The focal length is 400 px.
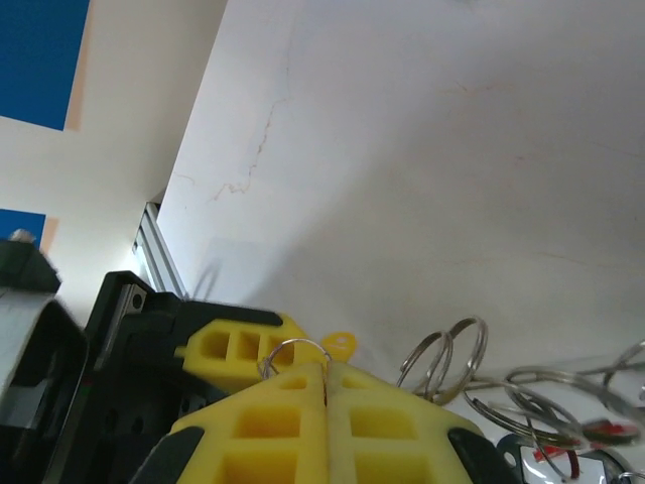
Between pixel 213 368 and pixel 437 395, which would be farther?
pixel 437 395

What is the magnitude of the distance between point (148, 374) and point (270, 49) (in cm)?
31.9

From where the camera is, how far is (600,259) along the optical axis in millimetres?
153

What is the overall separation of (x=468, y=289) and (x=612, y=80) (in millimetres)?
105

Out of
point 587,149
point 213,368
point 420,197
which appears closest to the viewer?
point 213,368

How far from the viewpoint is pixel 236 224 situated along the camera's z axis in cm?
38.2

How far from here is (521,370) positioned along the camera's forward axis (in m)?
0.168

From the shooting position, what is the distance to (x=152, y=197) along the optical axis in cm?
60.1

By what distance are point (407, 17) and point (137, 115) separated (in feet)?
1.359

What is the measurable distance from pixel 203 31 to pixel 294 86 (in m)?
0.263

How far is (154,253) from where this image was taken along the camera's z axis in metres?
0.556

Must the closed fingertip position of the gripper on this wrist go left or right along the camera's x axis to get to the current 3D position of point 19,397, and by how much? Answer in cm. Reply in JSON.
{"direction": "left", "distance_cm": 7.5}

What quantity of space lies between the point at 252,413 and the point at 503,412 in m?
0.146

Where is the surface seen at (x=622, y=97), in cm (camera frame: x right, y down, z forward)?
(11.8, -5.7, 15.4)

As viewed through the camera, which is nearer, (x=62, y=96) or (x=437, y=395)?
(x=437, y=395)

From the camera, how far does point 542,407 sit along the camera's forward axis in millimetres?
162

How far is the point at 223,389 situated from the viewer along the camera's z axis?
154 millimetres

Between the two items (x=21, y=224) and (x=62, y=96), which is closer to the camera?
(x=62, y=96)

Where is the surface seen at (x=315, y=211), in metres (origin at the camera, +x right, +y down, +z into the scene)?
(-0.003, -0.022, 0.291)

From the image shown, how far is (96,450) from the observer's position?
12.5 cm

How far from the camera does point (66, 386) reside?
4.84 inches

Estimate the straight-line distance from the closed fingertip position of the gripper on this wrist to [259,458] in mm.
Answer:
37

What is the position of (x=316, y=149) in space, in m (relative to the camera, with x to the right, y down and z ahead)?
(-0.003, -0.069, 0.299)

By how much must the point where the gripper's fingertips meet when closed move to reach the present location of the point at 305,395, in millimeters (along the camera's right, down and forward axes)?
(-4, -5, -20)

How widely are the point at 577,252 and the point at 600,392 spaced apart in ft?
0.176

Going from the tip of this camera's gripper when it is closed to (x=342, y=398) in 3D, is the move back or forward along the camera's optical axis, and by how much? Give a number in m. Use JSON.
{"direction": "back", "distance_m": 0.021}

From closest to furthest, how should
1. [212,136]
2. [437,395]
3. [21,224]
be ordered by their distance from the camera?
[437,395] < [212,136] < [21,224]
